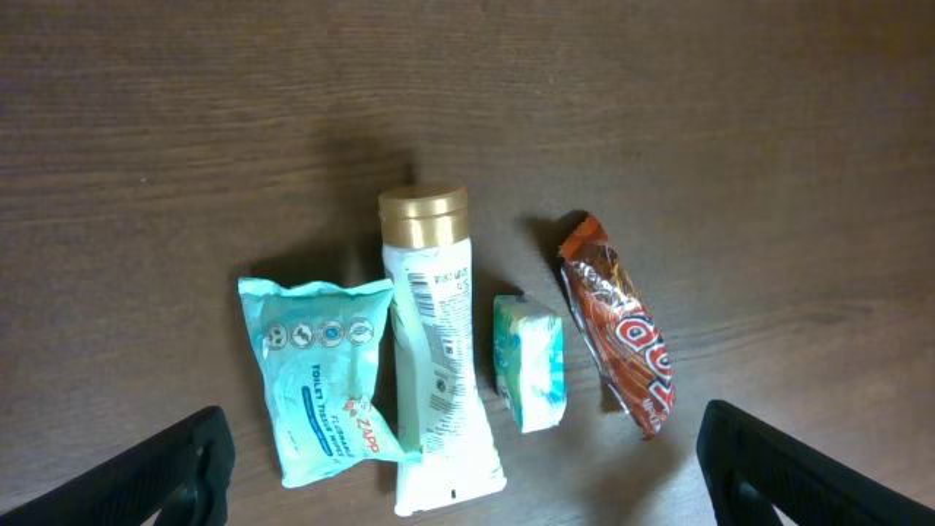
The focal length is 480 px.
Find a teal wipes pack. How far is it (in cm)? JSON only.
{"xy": [316, 322], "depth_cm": 25.3}
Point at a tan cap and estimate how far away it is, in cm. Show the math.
Position in the image: (424, 209)
Opposite edges: (381, 218), (467, 213)
Span in the image = sqrt((467 - 381)^2 + (218 - 213)^2) = 86 px
Actual span ≈ 4.6 cm
Depth = focal length * actual span / span in the image = 480 * 4.6 / 86 = 25.7 cm
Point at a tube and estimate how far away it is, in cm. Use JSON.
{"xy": [456, 475], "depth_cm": 30.5}
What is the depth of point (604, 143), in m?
0.33
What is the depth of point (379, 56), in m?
0.27
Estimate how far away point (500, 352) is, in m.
0.31
